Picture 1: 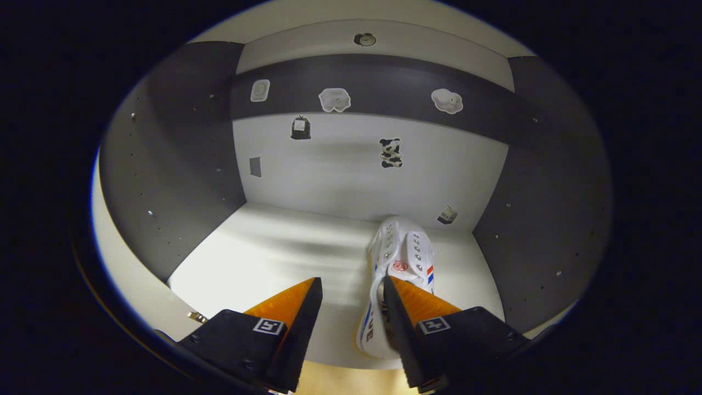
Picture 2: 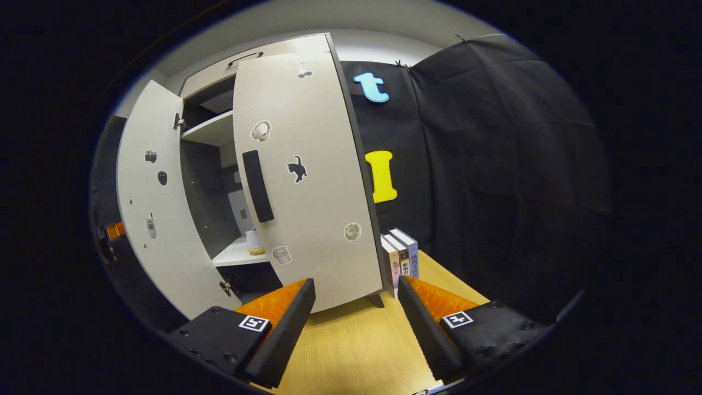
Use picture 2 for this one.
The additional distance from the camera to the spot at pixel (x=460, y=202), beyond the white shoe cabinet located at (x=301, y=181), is 503 mm.
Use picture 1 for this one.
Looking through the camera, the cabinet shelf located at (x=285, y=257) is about 227 mm away.
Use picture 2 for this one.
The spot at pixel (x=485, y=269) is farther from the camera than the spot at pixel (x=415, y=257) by 184 mm.
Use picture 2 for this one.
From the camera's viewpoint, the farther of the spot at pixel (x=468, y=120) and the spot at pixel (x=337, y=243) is the spot at pixel (x=468, y=120).
